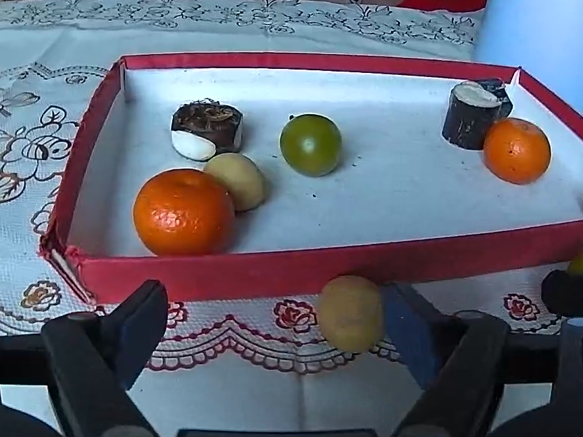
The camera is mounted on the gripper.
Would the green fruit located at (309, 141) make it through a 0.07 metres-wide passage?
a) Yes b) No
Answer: a)
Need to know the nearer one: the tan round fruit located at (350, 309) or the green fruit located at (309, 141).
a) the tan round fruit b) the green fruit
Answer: a)
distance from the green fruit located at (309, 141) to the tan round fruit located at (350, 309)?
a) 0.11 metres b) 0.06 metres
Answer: a)
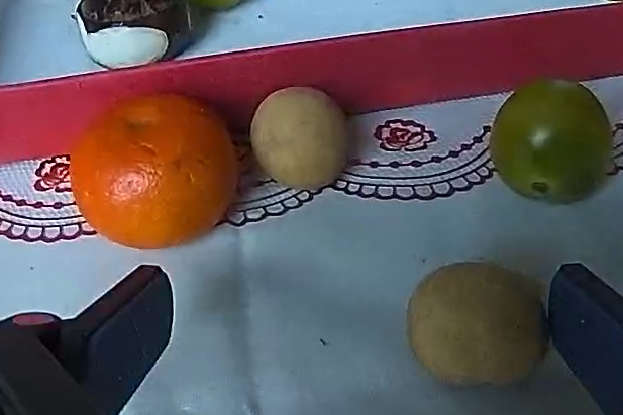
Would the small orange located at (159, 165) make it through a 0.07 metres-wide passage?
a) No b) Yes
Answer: b)
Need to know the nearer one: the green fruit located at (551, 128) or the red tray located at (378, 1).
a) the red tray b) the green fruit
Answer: b)
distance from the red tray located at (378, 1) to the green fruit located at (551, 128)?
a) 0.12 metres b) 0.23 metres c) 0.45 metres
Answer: a)
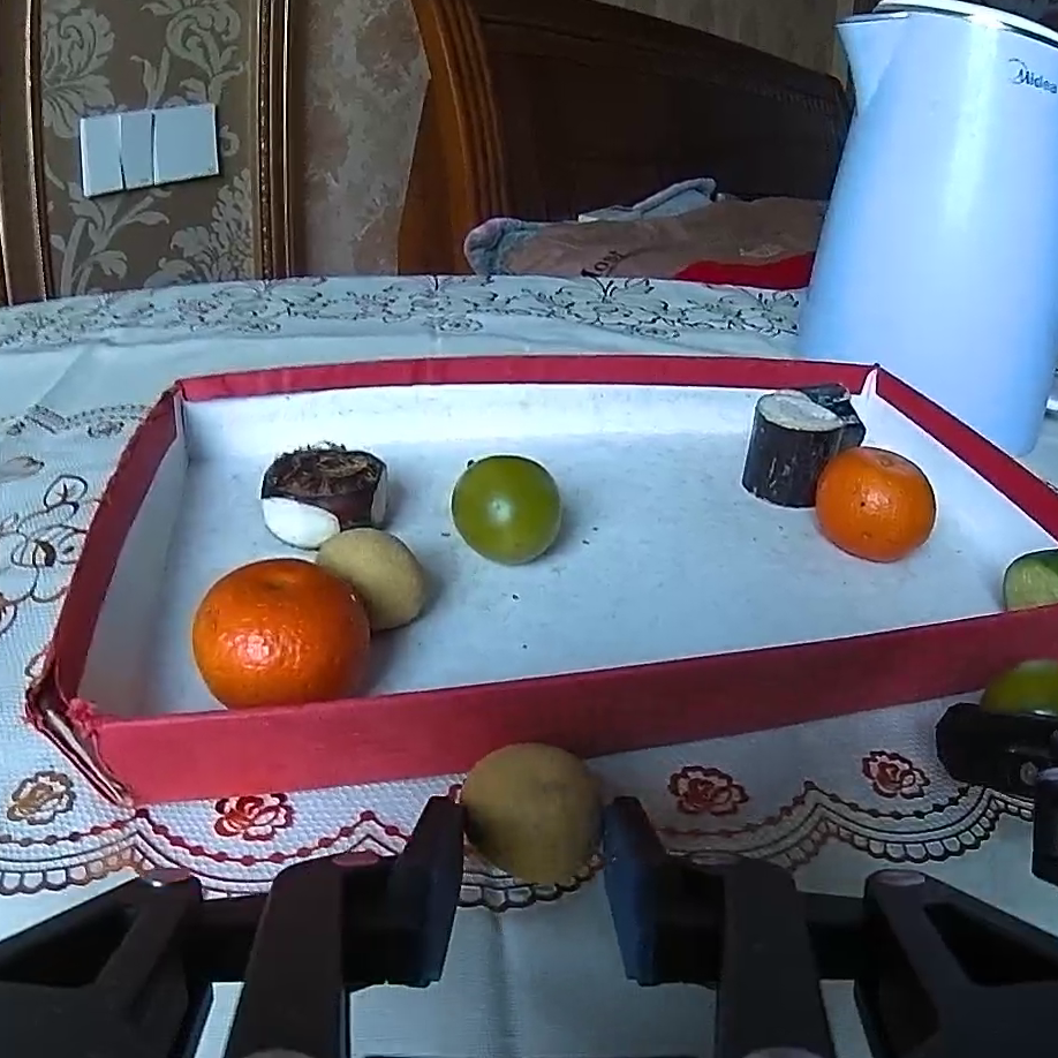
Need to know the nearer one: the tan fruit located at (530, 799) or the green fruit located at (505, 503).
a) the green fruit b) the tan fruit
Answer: b)
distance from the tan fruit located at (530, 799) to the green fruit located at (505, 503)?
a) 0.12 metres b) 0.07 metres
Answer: a)
